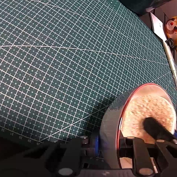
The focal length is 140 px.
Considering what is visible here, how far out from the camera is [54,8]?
150mm

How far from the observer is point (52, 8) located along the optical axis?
149mm

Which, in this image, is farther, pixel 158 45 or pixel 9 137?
pixel 158 45

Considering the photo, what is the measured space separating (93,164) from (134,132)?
0.203ft

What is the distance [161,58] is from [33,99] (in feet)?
0.910

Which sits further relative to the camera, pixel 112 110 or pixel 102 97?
pixel 102 97

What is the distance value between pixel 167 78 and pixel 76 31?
9.26 inches

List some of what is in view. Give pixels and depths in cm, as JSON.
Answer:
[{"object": "mat", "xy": [52, 57], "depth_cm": 14.4}, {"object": "bowl", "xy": [110, 130], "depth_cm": 10.6}]

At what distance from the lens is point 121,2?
0.747 feet

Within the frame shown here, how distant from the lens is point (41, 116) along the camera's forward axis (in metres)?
0.129

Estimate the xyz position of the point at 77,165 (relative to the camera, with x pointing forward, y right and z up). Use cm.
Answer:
(6.3, -0.7, -4.0)

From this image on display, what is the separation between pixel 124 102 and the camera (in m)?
0.109

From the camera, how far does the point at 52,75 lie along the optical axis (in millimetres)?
142

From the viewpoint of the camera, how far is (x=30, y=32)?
132mm

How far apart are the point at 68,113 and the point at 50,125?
2.4cm

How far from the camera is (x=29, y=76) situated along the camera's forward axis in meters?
0.128

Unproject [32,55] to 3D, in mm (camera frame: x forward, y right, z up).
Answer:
(132, -59, 35)

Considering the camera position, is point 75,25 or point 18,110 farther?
point 75,25
